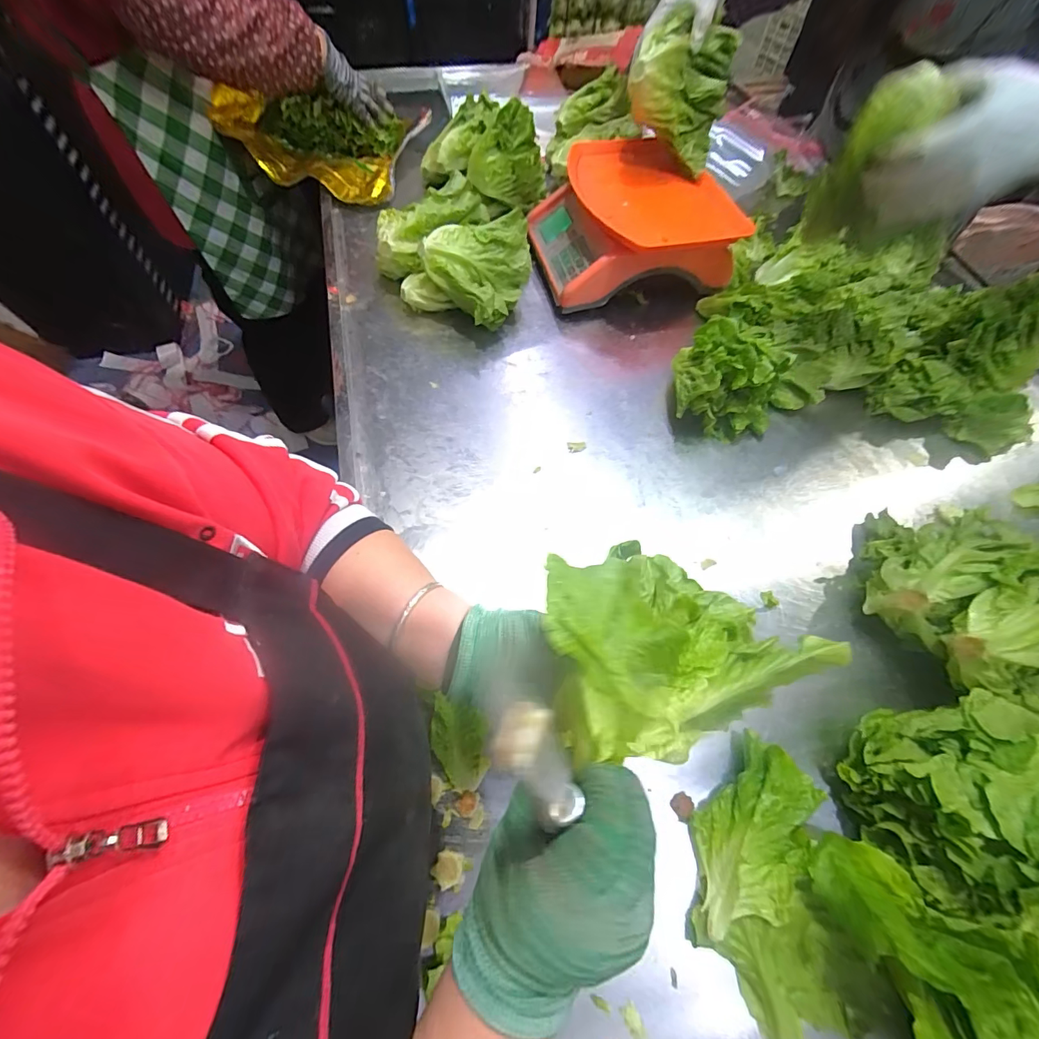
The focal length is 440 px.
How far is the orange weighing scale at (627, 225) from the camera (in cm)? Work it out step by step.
Edge pixels: (527, 225), (754, 225)
Actual span ≈ 38.1 cm
Span in pixels = 754 − 527 = 227 px
Distance = focal length × actual span ÷ span in pixels = 440 × 38.1 ÷ 227 = 73.9 cm
